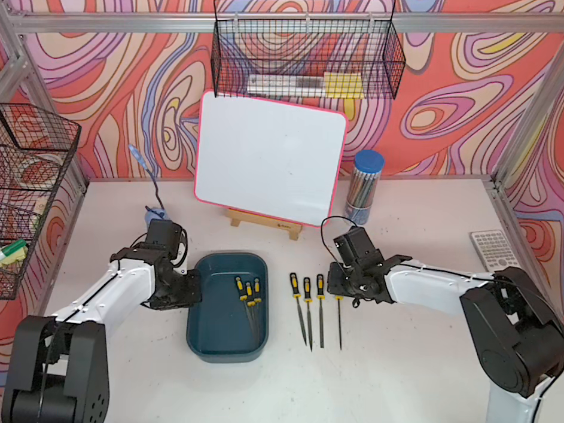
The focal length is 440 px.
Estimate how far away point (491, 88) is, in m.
1.05
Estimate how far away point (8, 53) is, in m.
0.93
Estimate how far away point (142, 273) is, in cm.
62.6
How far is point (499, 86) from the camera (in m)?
1.05
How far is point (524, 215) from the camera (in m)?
1.17
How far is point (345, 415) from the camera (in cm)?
83.6
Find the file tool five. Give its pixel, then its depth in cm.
(256, 282), 100.1 cm
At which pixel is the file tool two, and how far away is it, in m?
(307, 286), 0.999 m
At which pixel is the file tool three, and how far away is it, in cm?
(319, 278), 101.2 cm
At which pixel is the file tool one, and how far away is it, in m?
(297, 295), 0.990 m
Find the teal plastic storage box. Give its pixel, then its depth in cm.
(221, 328), 92.2 cm
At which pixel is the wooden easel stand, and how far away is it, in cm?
(236, 218), 110.3 cm
